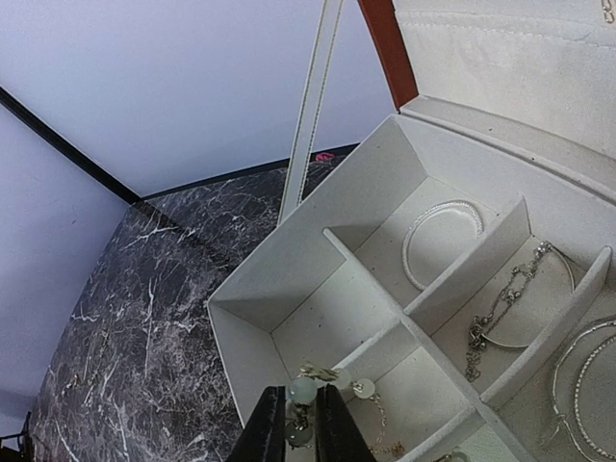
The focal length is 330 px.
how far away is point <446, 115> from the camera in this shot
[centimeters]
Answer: 15.5 cm
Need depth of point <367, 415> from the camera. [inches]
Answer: 6.1 in
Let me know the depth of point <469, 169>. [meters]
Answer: 0.159 m
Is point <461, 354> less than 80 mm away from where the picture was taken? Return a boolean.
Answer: False
